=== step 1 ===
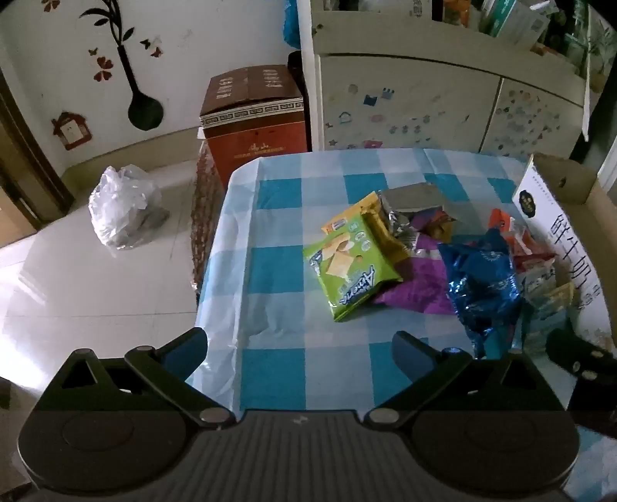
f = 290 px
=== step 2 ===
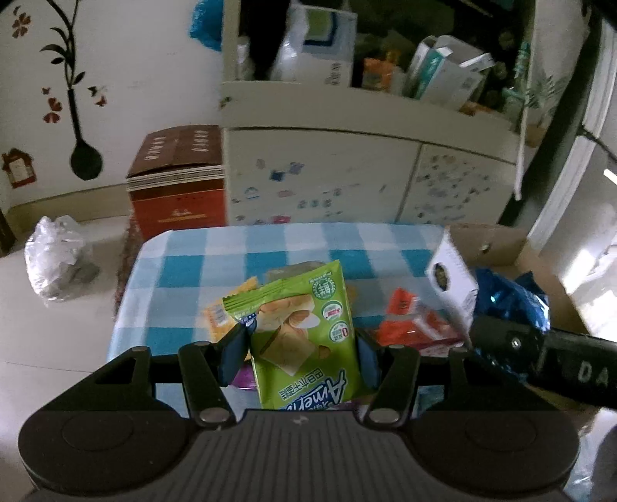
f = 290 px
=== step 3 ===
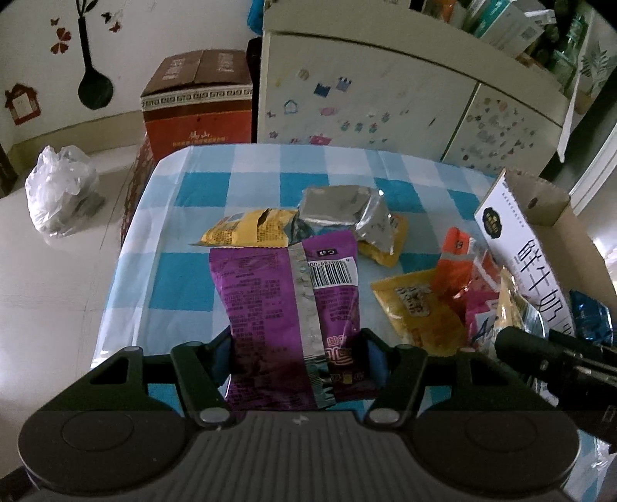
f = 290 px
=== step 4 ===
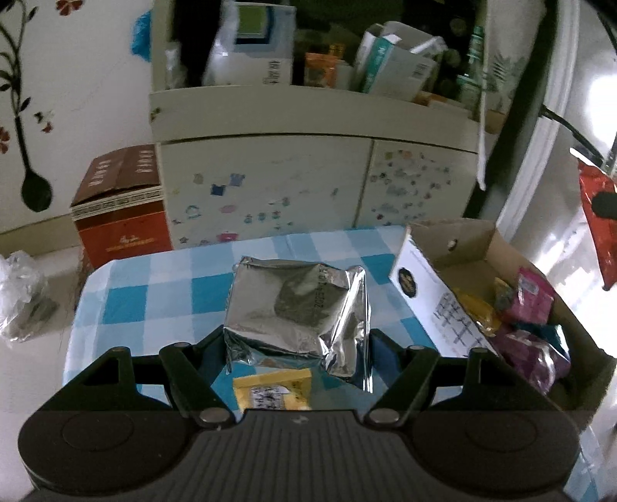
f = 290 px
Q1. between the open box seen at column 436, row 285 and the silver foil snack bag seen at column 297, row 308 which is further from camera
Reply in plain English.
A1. The open box.

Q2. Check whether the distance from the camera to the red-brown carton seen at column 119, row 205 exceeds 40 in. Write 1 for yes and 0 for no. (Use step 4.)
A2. 0

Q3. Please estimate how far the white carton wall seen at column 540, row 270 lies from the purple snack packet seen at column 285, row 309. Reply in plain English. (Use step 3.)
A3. About 9.8 in apart.

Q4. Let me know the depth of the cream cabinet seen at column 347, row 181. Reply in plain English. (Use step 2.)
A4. The cream cabinet seen at column 347, row 181 sits about 15.0 in away.

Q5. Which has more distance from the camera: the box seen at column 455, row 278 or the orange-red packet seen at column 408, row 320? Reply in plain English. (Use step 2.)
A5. The box, I'd say.

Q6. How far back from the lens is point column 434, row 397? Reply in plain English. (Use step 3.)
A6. It's roughly 7.3 in from the lens.

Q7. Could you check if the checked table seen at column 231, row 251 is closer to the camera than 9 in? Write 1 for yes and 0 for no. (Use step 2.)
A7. 0

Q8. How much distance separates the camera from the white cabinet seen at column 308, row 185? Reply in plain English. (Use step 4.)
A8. That's 14.0 in.

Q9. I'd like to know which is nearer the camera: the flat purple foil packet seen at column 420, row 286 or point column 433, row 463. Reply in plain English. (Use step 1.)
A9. Point column 433, row 463 is closer.

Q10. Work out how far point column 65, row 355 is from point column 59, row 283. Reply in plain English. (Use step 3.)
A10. Straight line: 6.9 in.

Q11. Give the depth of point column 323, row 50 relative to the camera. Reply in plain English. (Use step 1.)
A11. I'd estimate 10.3 in.

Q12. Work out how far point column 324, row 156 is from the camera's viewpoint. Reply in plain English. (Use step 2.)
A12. Depth: 13.7 in.

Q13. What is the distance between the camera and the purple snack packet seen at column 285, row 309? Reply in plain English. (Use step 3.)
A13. Roughly 5.2 in.

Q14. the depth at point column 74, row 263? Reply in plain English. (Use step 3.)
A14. That's 19.8 in.

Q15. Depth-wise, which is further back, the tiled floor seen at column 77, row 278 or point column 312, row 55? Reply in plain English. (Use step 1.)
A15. Probably the tiled floor seen at column 77, row 278.

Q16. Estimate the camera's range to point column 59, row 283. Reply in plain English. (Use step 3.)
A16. Maybe 18.6 in.

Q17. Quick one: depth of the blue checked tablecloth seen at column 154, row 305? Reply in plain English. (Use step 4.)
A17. It's roughly 11.2 in from the lens.

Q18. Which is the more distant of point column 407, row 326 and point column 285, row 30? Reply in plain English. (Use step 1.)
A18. The farther one is point column 285, row 30.

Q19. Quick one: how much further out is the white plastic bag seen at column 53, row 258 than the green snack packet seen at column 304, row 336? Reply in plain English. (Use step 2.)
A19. Close to 15.0 in.

